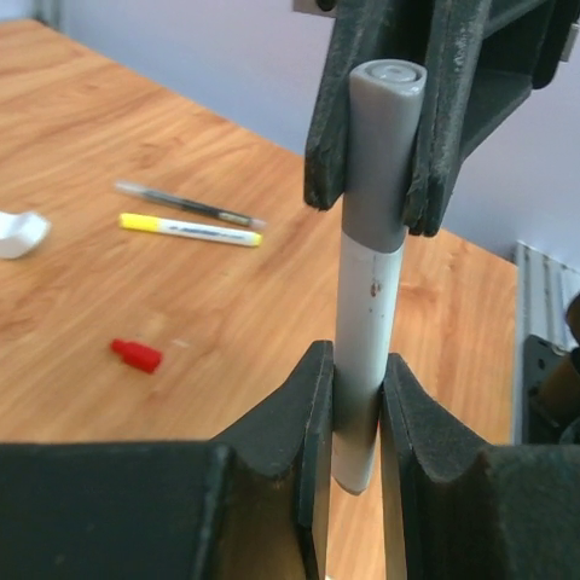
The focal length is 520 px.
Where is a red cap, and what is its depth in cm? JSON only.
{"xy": [135, 355], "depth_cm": 34.9}
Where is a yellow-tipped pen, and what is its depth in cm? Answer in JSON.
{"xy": [191, 230], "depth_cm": 46.8}
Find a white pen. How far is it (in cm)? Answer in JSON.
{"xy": [366, 314], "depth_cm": 10.5}
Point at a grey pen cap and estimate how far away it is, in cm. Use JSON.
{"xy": [378, 144], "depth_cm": 8.3}
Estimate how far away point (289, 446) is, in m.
0.077
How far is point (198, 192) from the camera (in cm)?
52.9
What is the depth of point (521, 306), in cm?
60.9
